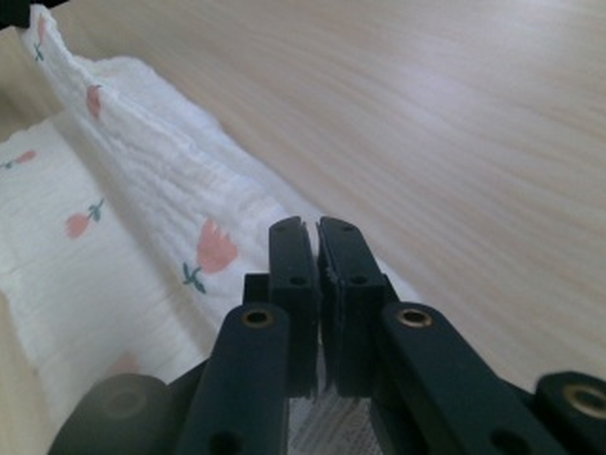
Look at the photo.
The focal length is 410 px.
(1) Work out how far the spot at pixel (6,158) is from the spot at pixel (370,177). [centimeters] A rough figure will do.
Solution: Just about 25 centimeters.
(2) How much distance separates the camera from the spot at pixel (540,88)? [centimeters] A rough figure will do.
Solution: It's about 25 centimeters away.
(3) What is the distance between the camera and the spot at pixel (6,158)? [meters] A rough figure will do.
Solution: Somewhere near 0.27 meters.
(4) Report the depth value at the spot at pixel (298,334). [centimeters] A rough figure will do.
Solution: Close to 8 centimeters.
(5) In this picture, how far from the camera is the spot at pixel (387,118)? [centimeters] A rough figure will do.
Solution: Roughly 25 centimeters.
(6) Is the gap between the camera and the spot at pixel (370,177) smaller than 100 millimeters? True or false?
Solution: False.
